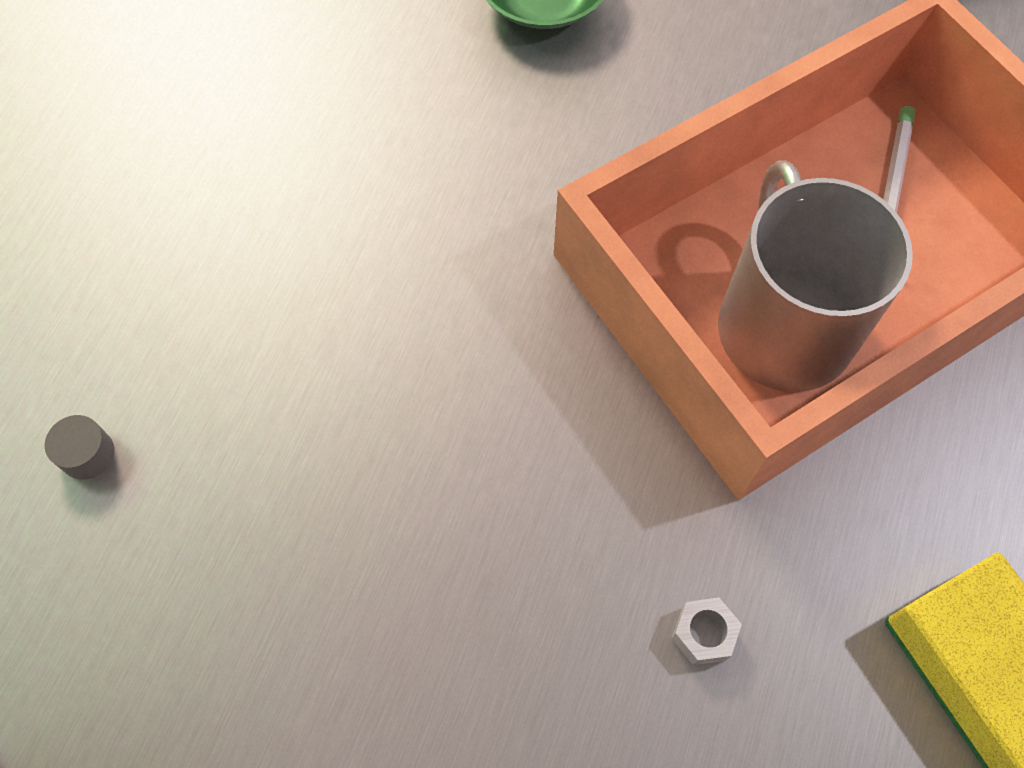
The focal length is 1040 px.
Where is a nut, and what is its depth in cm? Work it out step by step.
Pixel: (723, 621)
Opposite edges: (695, 664), (717, 598)
Apparent span = √((717 - 695)² + (664 - 598)²) = 70 px
Real span ≈ 3.8 cm
Depth = focal length × real span / apparent span = 1040 × 3.8 / 70 = 56.5 cm
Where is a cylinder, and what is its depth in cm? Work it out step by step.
Pixel: (79, 447)
Opposite edges: (55, 423), (103, 471)
Apparent span = √((103 - 55)² + (471 - 423)²) = 68 px
Real span ≈ 3.9 cm
Depth = focal length × real span / apparent span = 1040 × 3.9 / 68 = 59.6 cm
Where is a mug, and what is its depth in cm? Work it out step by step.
Pixel: (818, 267)
Opposite edges: (781, 390), (850, 183)
Apparent span = √((850 - 781)² + (390 - 183)²) = 218 px
Real span ≈ 13.0 cm
Depth = focal length × real span / apparent span = 1040 × 13.0 / 218 = 62.0 cm
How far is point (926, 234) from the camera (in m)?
0.689
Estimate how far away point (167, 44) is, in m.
0.760
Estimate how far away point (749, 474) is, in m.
0.582
